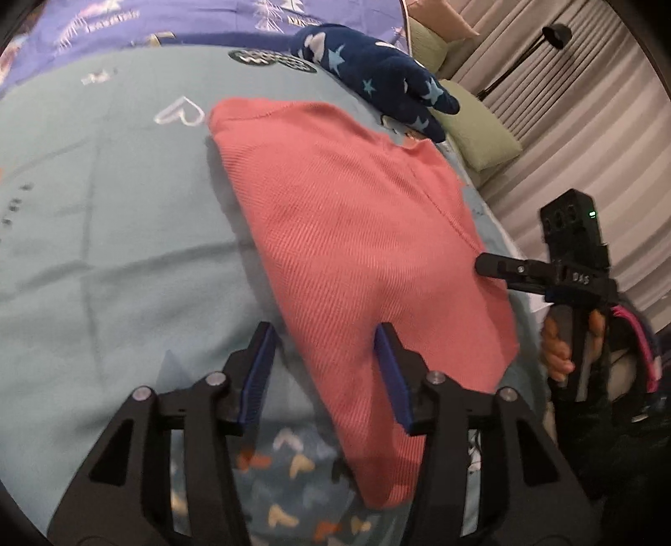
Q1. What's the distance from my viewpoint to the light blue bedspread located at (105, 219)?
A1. 3.9 inches

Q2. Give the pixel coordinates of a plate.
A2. The camera can't see the plate from here.

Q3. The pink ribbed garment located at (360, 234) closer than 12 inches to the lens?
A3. yes

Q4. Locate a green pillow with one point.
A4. (478, 134)

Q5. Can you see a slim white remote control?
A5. no

